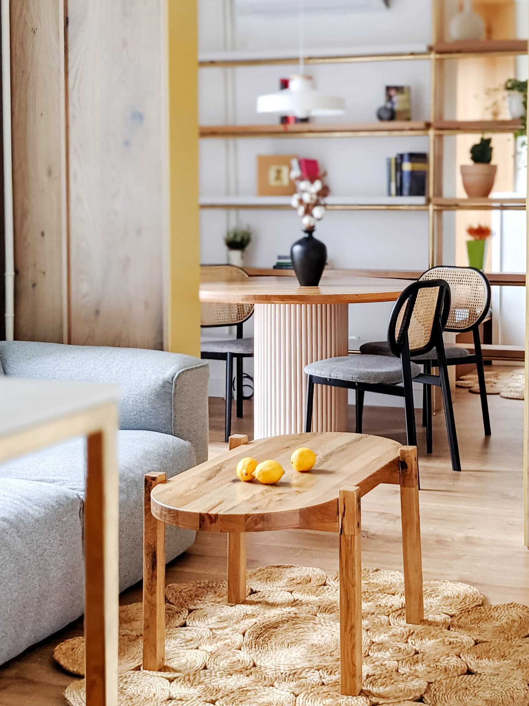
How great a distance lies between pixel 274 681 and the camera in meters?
2.15

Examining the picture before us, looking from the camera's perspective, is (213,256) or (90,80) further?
(213,256)

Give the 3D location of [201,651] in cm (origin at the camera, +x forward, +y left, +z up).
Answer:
(231, 14, -69)

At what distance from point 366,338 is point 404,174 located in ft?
3.38

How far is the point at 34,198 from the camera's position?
10.9 ft

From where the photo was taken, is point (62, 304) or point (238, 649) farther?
point (62, 304)

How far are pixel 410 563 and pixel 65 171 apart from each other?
1.73 m

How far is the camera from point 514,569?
291 centimetres

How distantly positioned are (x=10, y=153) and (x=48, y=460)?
121cm

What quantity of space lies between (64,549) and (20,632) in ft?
0.72

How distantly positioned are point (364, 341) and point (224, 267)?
3.64 ft

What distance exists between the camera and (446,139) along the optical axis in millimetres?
6205

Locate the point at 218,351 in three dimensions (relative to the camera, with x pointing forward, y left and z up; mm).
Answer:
(4965, 228, 9)

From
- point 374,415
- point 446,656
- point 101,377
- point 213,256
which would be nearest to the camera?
point 446,656

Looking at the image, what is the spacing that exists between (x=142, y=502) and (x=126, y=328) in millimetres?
796

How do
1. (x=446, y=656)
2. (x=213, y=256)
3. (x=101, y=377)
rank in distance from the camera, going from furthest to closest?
(x=213, y=256) → (x=101, y=377) → (x=446, y=656)

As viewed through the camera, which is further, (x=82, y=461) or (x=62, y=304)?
(x=62, y=304)

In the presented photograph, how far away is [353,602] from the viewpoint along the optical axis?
2062 mm

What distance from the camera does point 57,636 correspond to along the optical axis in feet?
8.06

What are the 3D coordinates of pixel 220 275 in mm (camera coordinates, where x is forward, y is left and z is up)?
(5486, 247, 432)

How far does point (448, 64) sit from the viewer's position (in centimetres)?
616

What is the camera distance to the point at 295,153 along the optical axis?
21.0ft

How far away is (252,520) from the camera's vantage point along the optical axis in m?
2.00
